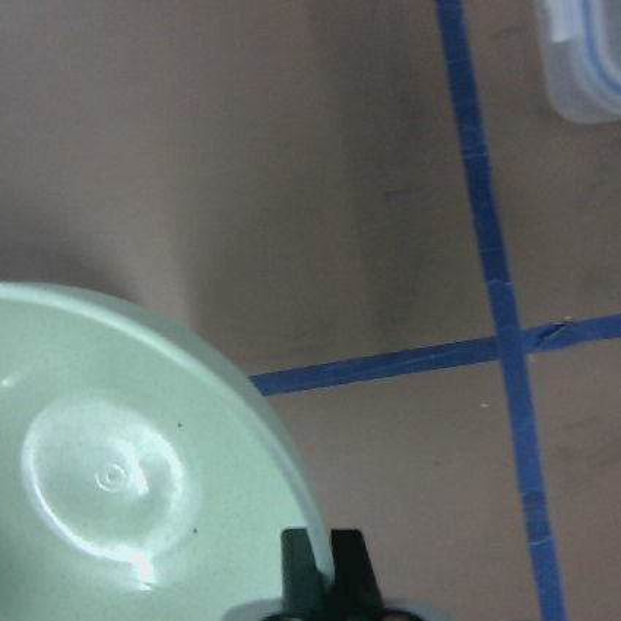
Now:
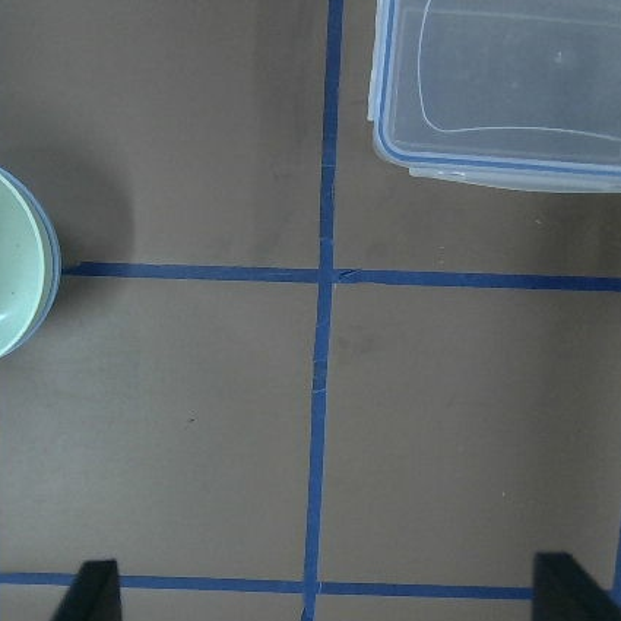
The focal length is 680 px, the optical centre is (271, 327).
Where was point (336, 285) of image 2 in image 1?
[534, 357]
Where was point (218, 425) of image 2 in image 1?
out of view
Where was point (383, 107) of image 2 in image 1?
[588, 3]
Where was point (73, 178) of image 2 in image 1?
[72, 276]
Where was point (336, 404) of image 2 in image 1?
[576, 559]
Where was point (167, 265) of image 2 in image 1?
hidden
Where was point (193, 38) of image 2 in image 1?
[203, 8]
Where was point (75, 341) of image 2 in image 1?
hidden
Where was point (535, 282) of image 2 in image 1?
out of view
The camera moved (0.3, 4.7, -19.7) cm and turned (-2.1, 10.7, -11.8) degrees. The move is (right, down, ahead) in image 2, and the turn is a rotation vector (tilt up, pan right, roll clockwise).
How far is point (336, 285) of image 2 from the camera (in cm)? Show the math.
Match in image 1: (534, 357)
Lens distortion: small
With the camera's turn undone = (534, 357) rotated by (2.1, -10.7, 11.8) degrees = (388, 369)
Disparity in y = 369 - 285 = 84 px
Pixels from centre = 369 - 327 = 42 px
Depth = (focal length × move down - pixels from centre × move ahead) / disparity = (680 × 4.7 - 42 × (-19.7)) / 84 = (3196 - (-827.4)) / 84 = 4023.4 / 84 = 47.9 cm
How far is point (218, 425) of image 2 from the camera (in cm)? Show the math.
Match in image 1: out of view, so can't triangulate
Estimated depth ≈ 50.2 cm
